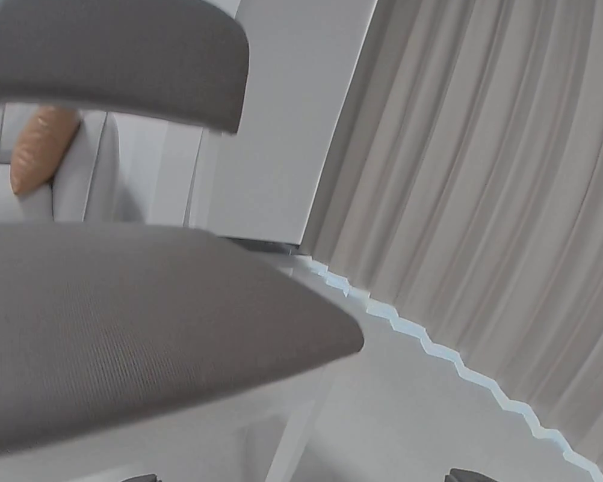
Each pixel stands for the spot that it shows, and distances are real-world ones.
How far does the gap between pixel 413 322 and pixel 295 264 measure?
0.881 meters

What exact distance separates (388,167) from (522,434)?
151.5cm

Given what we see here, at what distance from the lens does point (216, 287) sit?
0.293 meters

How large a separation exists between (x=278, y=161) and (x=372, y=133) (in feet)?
2.006

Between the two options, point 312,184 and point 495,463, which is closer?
point 495,463

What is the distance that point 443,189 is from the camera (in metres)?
1.568

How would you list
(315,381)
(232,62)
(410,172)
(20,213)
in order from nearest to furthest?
(315,381), (232,62), (20,213), (410,172)

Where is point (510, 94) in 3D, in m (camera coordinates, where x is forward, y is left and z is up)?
(1.326, -0.984, 0.761)

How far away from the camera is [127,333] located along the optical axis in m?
0.182

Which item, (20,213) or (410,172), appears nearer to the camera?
(20,213)

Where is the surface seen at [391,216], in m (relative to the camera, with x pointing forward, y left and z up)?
(1.767, -0.506, 0.148)

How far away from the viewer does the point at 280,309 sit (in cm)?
28.5

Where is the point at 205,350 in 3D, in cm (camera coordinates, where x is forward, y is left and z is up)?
(19.0, 6.4, -7.0)

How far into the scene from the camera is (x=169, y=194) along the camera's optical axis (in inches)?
39.29

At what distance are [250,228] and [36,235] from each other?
5.745 ft

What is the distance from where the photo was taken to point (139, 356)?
165 millimetres

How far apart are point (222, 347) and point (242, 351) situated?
0.048 feet

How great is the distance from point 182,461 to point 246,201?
1626 mm

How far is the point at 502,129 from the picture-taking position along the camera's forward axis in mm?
1359

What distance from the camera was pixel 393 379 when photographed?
1044mm

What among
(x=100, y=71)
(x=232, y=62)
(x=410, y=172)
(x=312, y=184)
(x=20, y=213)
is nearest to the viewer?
(x=100, y=71)

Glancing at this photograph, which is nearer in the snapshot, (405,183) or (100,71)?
(100,71)

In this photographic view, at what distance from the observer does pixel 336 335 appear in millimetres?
268
